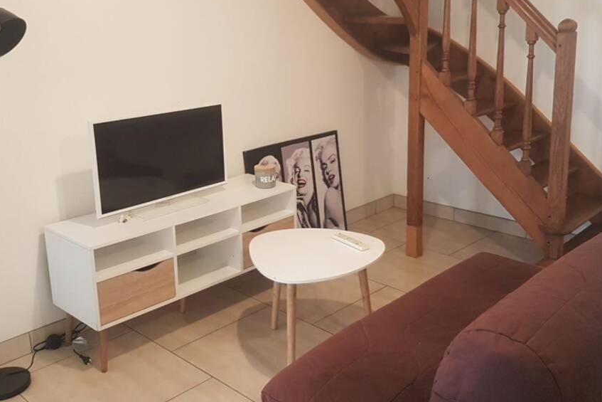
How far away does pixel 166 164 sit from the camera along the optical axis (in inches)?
117

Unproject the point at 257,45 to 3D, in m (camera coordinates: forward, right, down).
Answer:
(3.63, -0.24, -0.86)

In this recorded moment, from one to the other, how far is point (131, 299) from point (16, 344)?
57 cm

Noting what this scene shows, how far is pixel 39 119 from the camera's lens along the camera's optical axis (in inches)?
110

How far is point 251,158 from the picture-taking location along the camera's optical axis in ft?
12.1

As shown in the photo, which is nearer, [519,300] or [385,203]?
[519,300]

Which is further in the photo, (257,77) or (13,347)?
(257,77)

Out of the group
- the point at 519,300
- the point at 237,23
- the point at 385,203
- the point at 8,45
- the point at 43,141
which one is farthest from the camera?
the point at 385,203

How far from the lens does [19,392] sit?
2.64m

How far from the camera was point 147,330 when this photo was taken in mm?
3122

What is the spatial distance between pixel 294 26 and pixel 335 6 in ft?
1.05

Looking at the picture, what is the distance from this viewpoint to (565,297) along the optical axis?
1.46 m

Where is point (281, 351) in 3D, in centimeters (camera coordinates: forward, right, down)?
(292, -9, 66)

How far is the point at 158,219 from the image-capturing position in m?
2.88

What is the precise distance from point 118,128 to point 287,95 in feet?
4.48

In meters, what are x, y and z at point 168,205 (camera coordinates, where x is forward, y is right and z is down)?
(3.06, -0.61, 0.02)

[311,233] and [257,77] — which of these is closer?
[311,233]

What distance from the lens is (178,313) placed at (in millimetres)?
3286

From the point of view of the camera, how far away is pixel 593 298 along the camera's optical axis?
146 cm

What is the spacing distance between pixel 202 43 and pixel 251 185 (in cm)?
76

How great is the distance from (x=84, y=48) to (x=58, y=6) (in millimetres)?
199

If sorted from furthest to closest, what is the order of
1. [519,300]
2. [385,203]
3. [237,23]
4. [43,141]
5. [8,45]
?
1. [385,203]
2. [237,23]
3. [43,141]
4. [8,45]
5. [519,300]

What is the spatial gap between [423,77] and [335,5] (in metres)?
0.75
